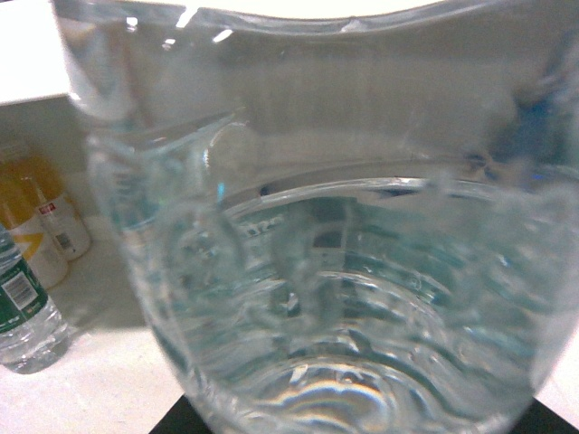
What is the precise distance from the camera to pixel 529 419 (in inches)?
2.93

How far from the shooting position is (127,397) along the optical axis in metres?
0.33

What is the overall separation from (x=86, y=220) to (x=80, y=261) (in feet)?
0.29

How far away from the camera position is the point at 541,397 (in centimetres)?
23.8

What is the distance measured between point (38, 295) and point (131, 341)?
110 mm

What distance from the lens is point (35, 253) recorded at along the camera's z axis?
0.38m

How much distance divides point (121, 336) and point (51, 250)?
138mm

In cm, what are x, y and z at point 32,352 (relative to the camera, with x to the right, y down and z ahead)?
(-25.6, 12.4, 35.0)

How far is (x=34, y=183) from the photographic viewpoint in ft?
1.41

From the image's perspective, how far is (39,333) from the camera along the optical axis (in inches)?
12.21

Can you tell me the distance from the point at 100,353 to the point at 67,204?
21.6cm

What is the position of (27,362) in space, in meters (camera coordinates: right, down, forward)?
(-0.272, 0.140, 0.366)

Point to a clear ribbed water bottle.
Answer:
[344, 271]

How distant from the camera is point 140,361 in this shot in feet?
1.18

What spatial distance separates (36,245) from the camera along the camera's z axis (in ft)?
1.26
